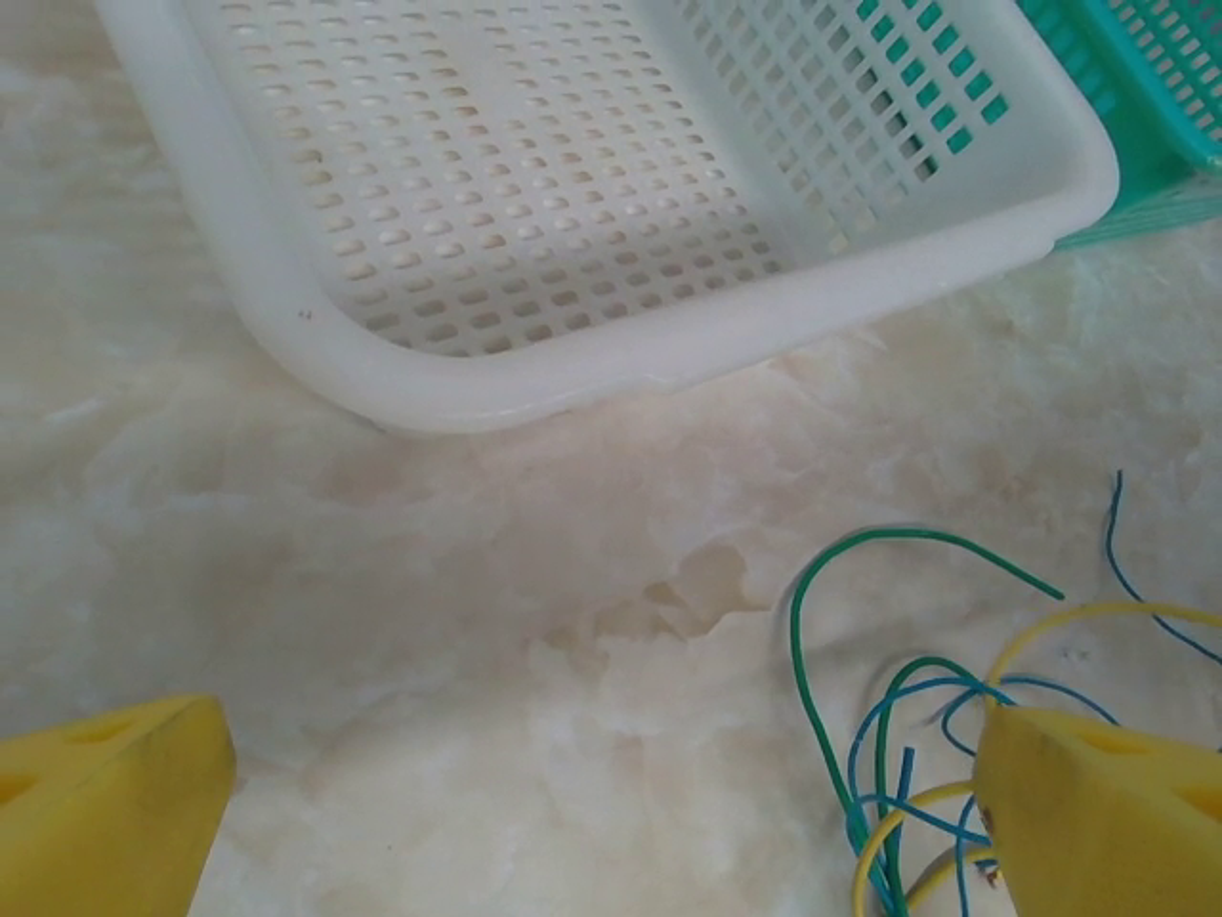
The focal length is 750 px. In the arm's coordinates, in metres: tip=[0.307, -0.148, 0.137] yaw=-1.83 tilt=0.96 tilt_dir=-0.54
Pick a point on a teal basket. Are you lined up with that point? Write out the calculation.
Teal basket: at (1142, 58)
Spot straight below the gripper: (434, 783)
Offset right in the image ~ 0.209 m
Offset up in the image ~ 0.239 m
Image right, in the arm's axes = (cos(yaw), sin(yaw)) = (cos(-1.83), sin(-1.83)) = (-0.256, -0.967)
Image up, in the arm's axes = (-sin(yaw), cos(yaw)) = (0.967, -0.256)
Move = offset right * image right + offset up * image up = 0.209 * (-0.256, -0.967) + 0.239 * (0.967, -0.256) = (0.178, -0.263) m
Goal = tip + move = (0.307, -0.148) + (0.178, -0.263) = (0.485, -0.411) m
Length of the move = sqrt(0.178**2 + (-0.263)**2) = 0.318 m
Lined up (within 0.02 m)? 0.318 >= 0.02, so no
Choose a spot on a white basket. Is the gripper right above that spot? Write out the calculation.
White basket: at (485, 214)
Spot straight below the gripper: (434, 783)
Offset right in the image ~ -0.003 m
Offset up in the image ~ 0.186 m
Image right, in the arm's axes = (cos(yaw), sin(yaw)) = (cos(-1.83), sin(-1.83)) = (-0.256, -0.967)
Image up, in the arm's axes = (-sin(yaw), cos(yaw)) = (0.967, -0.256)
Move = offset right * image right + offset up * image up = -0.003 * (-0.256, -0.967) + 0.186 * (0.967, -0.256) = (0.181, -0.045) m
Goal = tip + move = (0.307, -0.148) + (0.181, -0.045) = (0.488, -0.193) m
Length of the move = sqrt(0.181**2 + (-0.045)**2) = 0.187 m
Lined up (within 0.02 m)? 0.187 >= 0.02, so no
